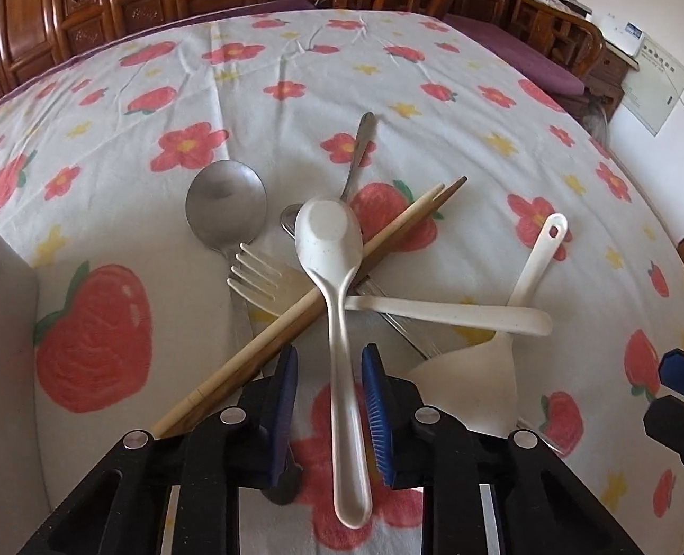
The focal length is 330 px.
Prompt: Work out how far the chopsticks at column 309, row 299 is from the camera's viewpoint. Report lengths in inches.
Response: around 5.2 in

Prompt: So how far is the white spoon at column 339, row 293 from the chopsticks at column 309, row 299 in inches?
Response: around 0.5 in

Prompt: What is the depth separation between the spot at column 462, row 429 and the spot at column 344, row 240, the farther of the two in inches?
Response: around 2.5 in

